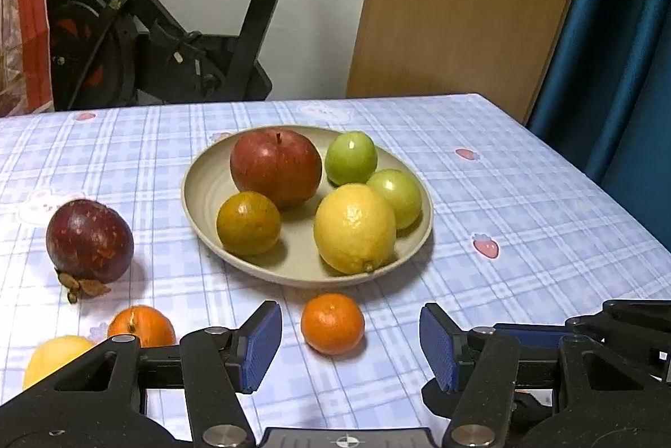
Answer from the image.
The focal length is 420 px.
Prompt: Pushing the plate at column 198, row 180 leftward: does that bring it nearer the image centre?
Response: no

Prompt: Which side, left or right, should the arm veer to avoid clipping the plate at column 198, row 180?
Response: right

